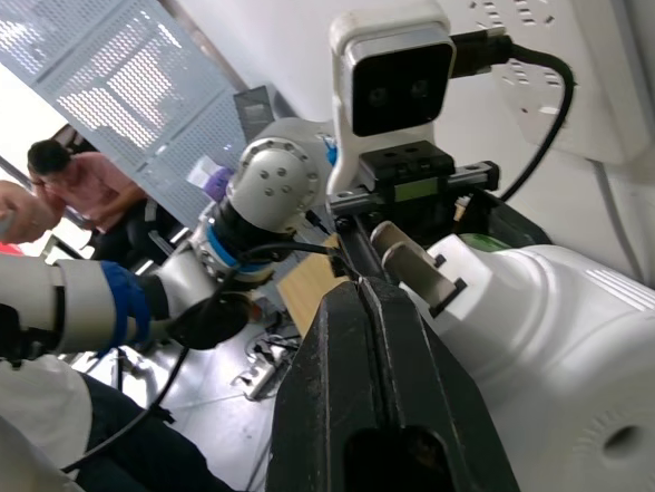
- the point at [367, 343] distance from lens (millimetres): 71
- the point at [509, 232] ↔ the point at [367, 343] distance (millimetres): 135
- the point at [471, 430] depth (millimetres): 61
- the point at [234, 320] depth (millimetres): 373
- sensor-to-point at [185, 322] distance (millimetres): 353
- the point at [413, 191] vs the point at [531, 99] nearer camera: point at [413, 191]
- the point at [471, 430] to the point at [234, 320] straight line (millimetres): 330
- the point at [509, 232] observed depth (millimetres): 184
